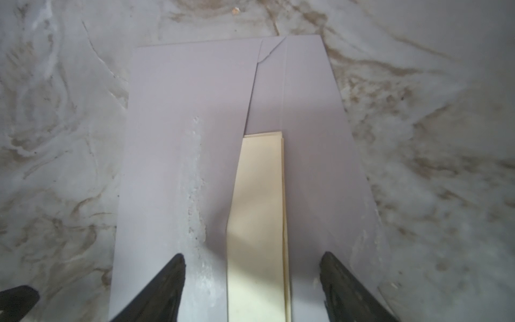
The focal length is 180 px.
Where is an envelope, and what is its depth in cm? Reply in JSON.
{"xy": [167, 111], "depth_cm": 12.3}
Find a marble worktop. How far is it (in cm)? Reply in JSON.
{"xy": [55, 139], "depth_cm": 14.6}
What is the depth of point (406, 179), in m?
0.091
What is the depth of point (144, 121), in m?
0.127
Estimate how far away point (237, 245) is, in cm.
10.7
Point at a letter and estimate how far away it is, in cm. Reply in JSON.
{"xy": [256, 195], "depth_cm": 10.6}
